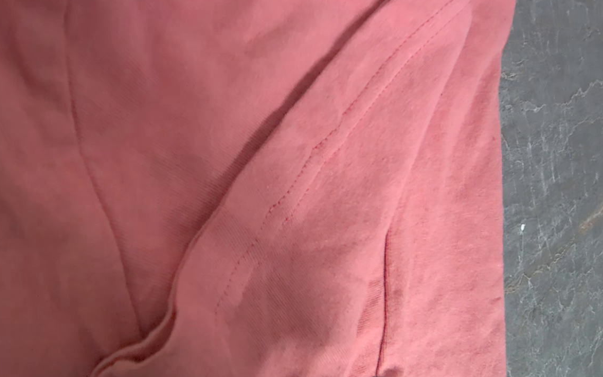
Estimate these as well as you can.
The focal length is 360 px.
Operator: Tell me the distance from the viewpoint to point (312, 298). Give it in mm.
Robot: 117mm
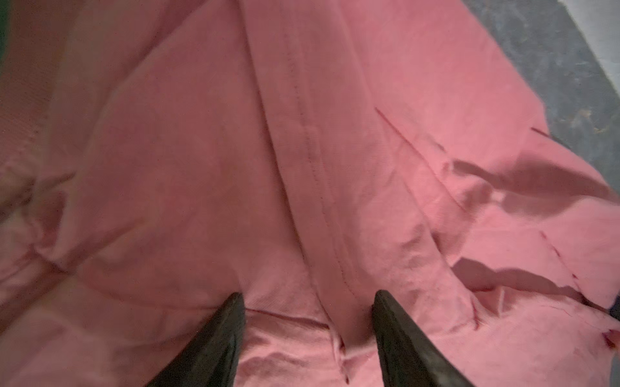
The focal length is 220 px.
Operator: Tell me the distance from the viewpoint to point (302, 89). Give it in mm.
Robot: 95mm
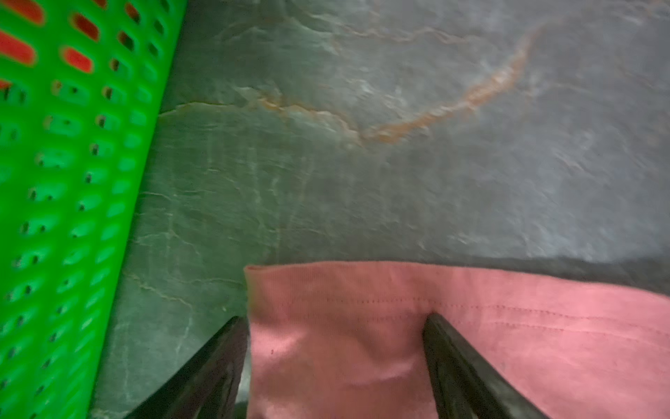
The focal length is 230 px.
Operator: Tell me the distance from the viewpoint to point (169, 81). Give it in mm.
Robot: 98mm
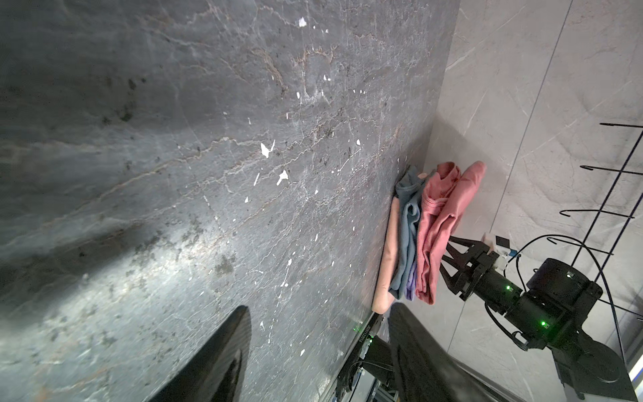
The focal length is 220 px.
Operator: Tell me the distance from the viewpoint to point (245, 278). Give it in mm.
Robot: 147mm
